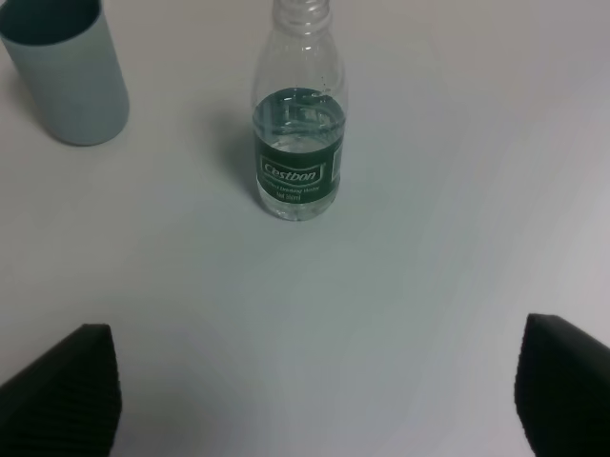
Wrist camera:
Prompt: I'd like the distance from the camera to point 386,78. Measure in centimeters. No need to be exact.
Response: About 52 centimetres.

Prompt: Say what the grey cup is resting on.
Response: A pale, smooth surface

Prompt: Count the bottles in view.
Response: One bottle

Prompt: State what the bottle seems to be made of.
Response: The bottle seems to be made of clear plastic.

